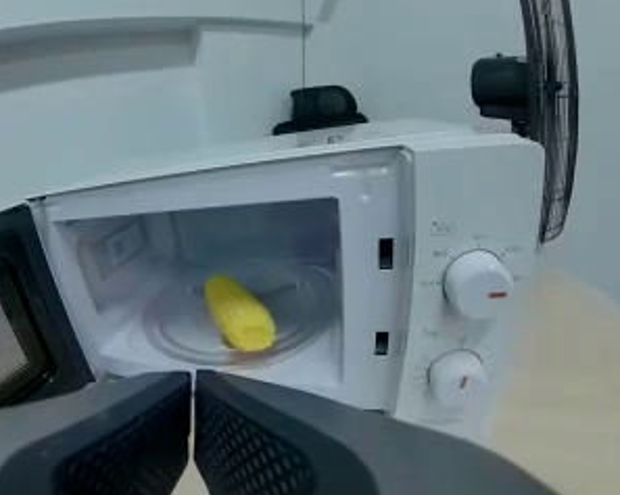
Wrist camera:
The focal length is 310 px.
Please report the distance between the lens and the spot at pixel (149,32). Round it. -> Roughly 37 inches from the viewpoint.
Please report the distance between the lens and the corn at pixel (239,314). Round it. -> Roughly 12 inches from the viewpoint.
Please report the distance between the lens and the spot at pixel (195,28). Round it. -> Roughly 40 inches from the viewpoint.
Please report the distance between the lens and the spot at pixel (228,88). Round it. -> Roughly 46 inches from the viewpoint.
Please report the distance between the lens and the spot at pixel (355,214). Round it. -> Roughly 9 inches from the viewpoint.
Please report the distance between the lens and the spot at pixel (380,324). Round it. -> Roughly 10 inches from the viewpoint.
